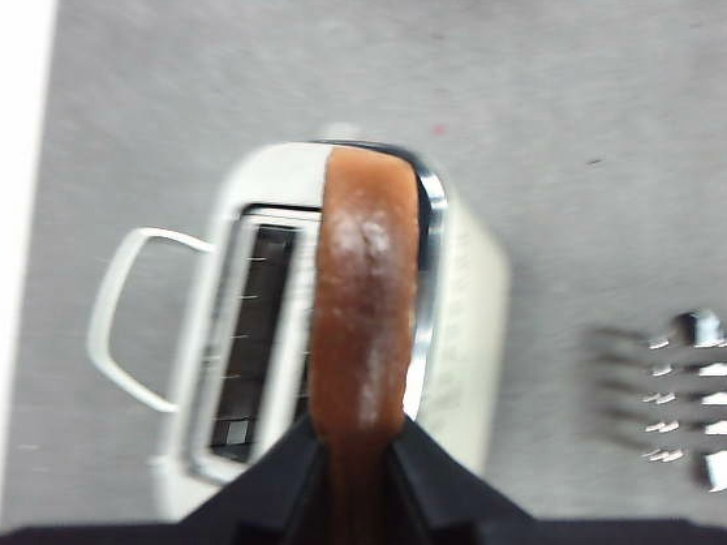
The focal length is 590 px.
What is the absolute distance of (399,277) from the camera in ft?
0.32

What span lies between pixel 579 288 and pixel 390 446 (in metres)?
0.38

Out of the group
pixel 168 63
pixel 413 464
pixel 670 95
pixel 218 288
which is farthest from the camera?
pixel 168 63

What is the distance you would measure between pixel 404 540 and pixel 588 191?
42.7 cm

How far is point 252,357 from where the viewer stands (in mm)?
372

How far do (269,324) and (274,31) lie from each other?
378 mm

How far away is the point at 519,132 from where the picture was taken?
0.50m

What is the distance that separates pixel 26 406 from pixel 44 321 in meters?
0.10

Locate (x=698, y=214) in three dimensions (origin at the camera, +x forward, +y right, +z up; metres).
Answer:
(0.428, 0.238, 0.041)

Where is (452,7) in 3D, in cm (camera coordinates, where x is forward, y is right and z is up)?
(54.6, 8.1, 24.0)

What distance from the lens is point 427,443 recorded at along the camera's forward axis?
0.10 m

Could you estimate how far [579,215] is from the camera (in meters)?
0.46

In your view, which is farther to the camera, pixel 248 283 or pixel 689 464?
pixel 689 464

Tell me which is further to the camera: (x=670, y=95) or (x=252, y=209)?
(x=670, y=95)

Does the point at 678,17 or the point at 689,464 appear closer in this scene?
the point at 689,464

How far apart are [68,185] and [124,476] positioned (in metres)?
0.35

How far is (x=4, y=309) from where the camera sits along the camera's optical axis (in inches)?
27.20

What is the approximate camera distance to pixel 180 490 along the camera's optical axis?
1.116 feet

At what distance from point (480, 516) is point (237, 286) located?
29.9 cm

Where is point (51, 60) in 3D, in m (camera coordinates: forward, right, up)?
(0.771, -0.403, 0.274)

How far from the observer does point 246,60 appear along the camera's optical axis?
636mm

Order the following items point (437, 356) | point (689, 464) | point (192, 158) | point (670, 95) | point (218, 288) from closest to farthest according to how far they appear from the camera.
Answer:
point (437, 356)
point (218, 288)
point (689, 464)
point (670, 95)
point (192, 158)

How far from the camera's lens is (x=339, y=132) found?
1.866ft
